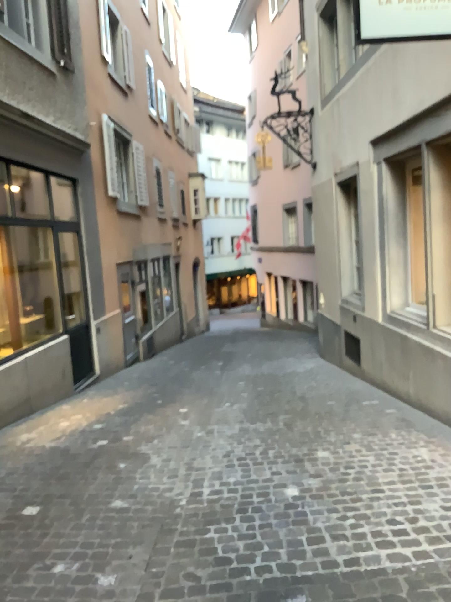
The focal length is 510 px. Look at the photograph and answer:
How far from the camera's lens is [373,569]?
7.33 feet

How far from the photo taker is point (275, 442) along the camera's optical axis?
13.7ft

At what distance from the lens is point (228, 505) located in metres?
3.05

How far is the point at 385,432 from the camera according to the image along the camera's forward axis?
412 centimetres

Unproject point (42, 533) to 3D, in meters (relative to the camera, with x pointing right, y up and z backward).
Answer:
(-1.02, -1.34, -2.83)

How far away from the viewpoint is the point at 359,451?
375cm

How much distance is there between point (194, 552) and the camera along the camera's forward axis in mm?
2529

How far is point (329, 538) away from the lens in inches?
100

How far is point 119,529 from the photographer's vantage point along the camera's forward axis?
112 inches

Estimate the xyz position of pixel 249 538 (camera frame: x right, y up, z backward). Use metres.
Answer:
(0.13, -1.26, -2.62)

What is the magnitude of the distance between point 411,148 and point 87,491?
3938 millimetres

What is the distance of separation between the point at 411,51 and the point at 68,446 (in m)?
4.60

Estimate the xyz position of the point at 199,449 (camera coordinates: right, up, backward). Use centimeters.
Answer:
(-20, -127, -417)

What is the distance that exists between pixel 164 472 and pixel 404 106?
147 inches

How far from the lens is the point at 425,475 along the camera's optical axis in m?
3.24
